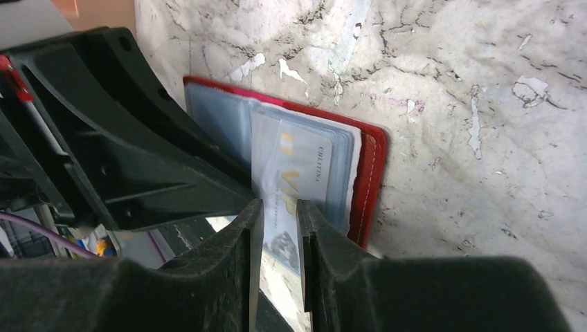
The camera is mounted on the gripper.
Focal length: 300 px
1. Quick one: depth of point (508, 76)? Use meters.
Relative to the camera, point (508, 76) sits at a depth of 0.086 meters.
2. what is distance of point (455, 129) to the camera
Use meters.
The camera sees point (455, 129) at a depth of 0.101 meters.
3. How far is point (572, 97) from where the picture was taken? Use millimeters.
The camera is separated from point (572, 97) by 78 millimeters.
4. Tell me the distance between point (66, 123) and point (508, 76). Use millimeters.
Point (66, 123) and point (508, 76) sit about 176 millimeters from each other.
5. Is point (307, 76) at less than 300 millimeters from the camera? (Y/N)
Y
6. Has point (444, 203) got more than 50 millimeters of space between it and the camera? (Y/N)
Y
